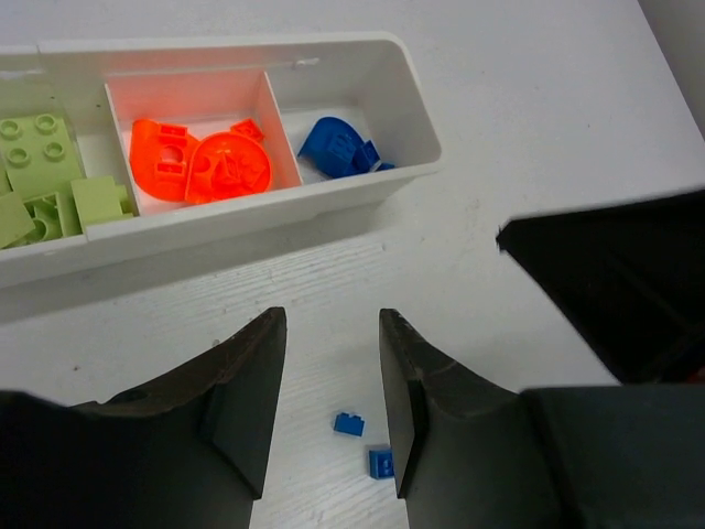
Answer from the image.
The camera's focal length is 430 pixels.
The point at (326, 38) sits 25.3 cm from the camera.
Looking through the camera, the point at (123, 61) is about 21.4 cm away.
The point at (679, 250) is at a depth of 12.8 cm.
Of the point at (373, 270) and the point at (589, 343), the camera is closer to the point at (589, 343).
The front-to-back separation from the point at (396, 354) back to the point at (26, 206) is 10.5 cm.
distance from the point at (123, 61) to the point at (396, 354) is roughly 20.9 cm
